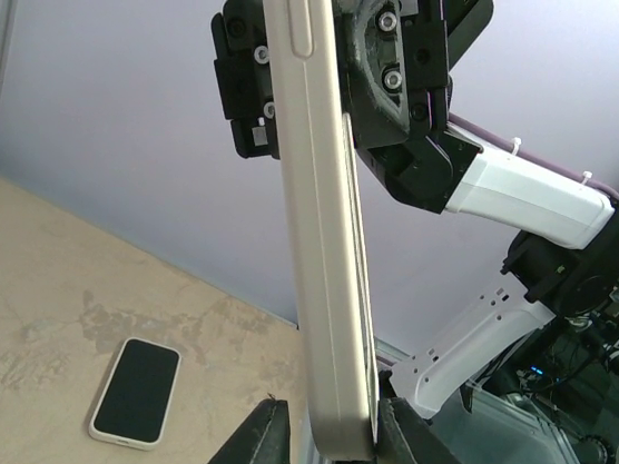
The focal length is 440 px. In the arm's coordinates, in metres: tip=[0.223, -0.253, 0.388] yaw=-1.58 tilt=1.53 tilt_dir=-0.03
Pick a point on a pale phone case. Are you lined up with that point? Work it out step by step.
Pale phone case: pixel (314, 127)
Spot straight below the gripper: below the picture
Gap right in the picture ~ -0.031 m
Gap up in the picture ~ 0.012 m
Picture right, in the arm's axes = (cos(yaw), sin(yaw)) = (cos(-1.58), sin(-1.58)) = (-0.009, -1.000)
Picture up, in the arm's axes = (-sin(yaw), cos(yaw)) = (1.000, -0.009)
Move = gap right * picture right + gap up * picture up = -0.031 * (-0.009, -1.000) + 0.012 * (1.000, -0.009) = (0.012, 0.031) m
Goal = tip + move = (0.223, -0.253) + (0.012, 0.031) = (0.235, -0.222) m
Length of the move = sqrt(0.012**2 + 0.031**2) = 0.033 m
Lined up (within 0.02 m)? 0.033 >= 0.02, so no
